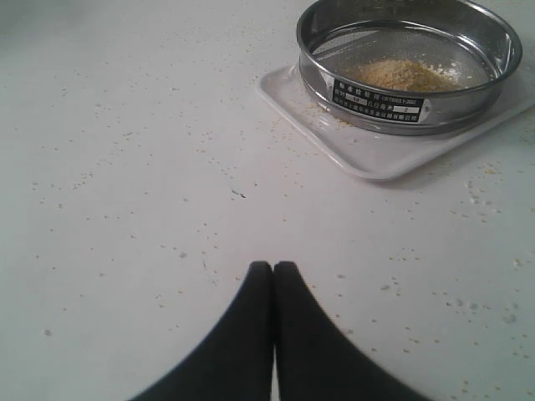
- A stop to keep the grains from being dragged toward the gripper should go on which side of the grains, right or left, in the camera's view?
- left
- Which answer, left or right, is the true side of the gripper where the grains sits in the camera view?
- right
